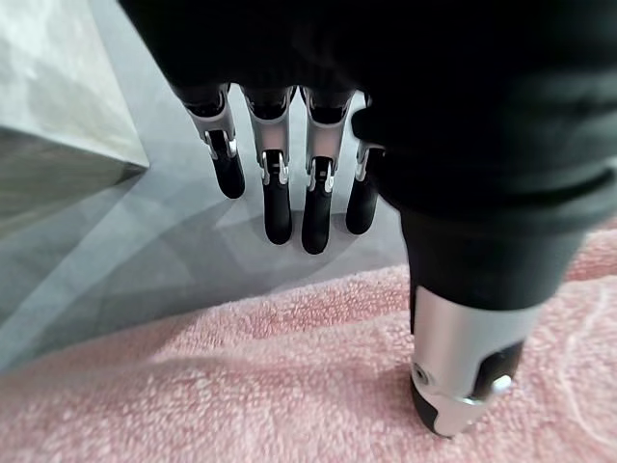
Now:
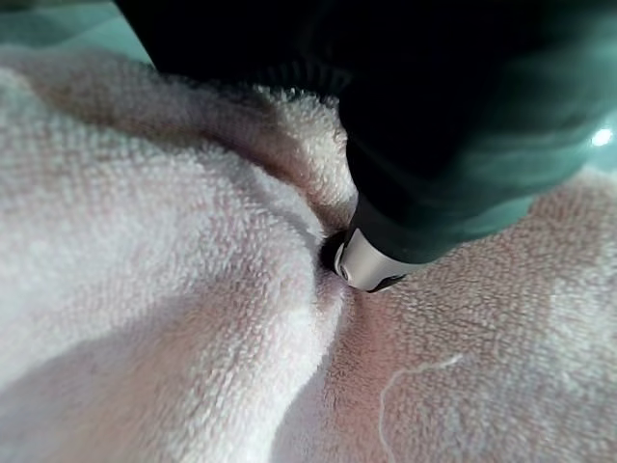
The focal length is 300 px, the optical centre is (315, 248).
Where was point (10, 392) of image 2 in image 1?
out of view
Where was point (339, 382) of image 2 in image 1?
out of view
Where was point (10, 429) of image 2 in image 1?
out of view
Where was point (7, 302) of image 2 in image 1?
out of view
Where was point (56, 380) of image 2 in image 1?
out of view
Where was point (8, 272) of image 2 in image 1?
out of view
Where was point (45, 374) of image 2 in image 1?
out of view
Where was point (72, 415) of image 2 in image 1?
out of view
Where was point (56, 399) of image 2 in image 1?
out of view
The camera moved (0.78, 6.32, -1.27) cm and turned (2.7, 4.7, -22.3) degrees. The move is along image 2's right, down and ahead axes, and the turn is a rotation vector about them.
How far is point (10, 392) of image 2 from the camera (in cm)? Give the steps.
Match in image 1: out of view, so can't triangulate
Estimated depth ~ 11.8 cm
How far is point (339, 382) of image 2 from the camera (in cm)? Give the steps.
Match in image 1: out of view, so can't triangulate
Estimated depth ~ 9.7 cm
